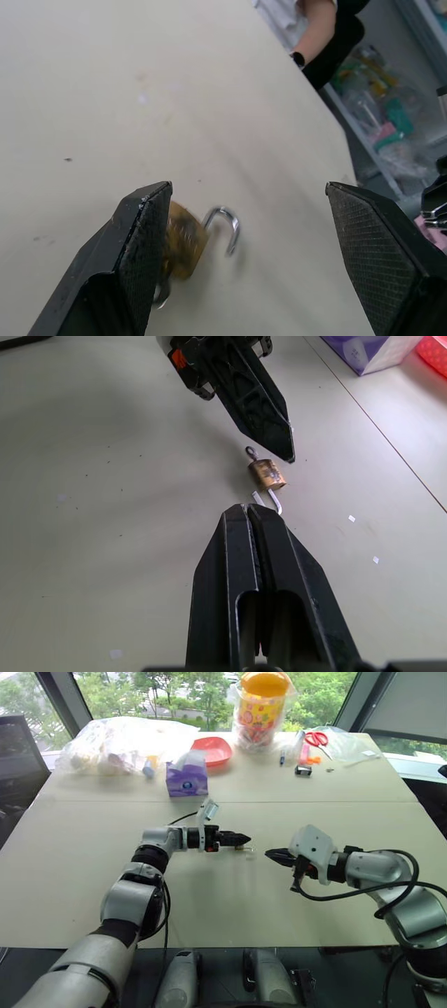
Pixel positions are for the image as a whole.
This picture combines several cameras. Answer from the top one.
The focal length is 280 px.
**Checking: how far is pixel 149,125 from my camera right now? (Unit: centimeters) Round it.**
About 15 centimeters.

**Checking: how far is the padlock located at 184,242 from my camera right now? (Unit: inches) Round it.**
Somewhere near 4 inches.

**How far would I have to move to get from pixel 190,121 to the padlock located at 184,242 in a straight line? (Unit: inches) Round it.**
Looks like 4 inches.

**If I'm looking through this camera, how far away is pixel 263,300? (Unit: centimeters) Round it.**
13 centimeters, roughly.

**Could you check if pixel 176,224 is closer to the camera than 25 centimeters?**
Yes.

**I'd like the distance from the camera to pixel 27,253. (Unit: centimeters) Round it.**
About 8 centimeters from the camera.

